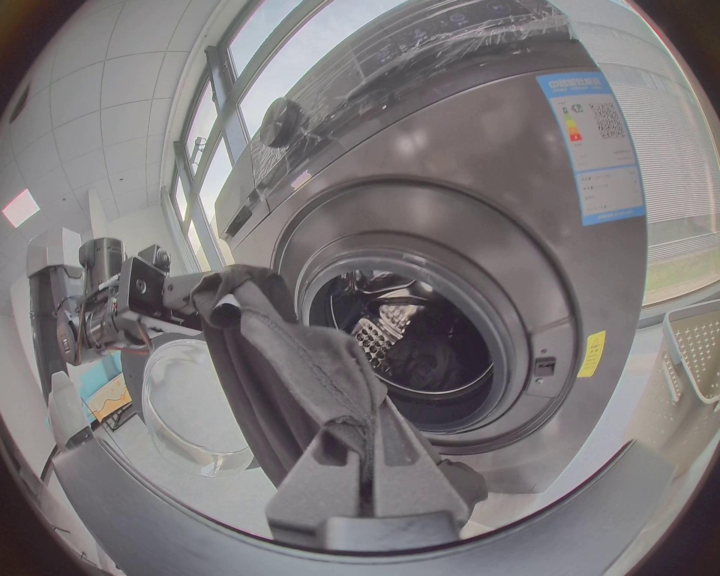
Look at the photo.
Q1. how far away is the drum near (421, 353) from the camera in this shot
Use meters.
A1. Depth: 0.385 meters.

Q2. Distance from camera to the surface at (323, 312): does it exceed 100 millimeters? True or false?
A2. True.

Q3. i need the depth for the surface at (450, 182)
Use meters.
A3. 0.126 meters, roughly.

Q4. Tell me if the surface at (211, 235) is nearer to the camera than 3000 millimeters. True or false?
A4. True.

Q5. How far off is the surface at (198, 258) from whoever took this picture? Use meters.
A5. I'd estimate 2.583 meters.

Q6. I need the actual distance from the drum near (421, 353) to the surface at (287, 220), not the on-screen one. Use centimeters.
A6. Estimated: 34.7 centimeters.

